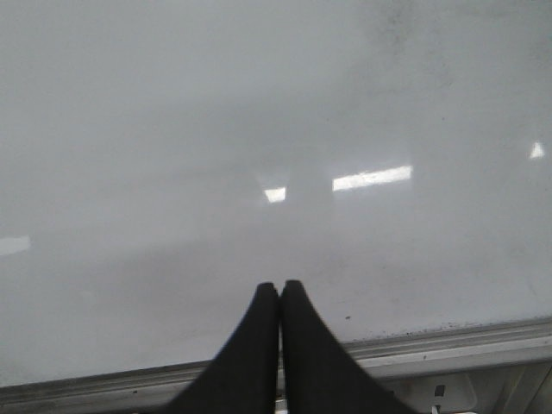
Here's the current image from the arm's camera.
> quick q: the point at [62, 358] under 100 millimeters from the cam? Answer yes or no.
no
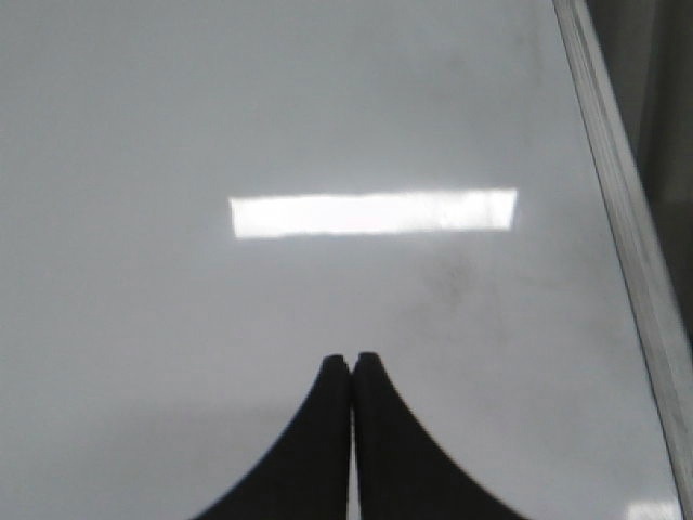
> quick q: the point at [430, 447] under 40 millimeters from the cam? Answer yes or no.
no
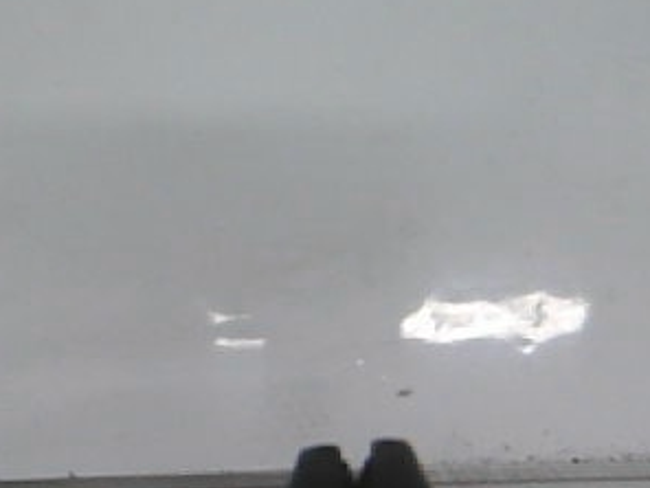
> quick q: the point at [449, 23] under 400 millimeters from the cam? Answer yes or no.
yes
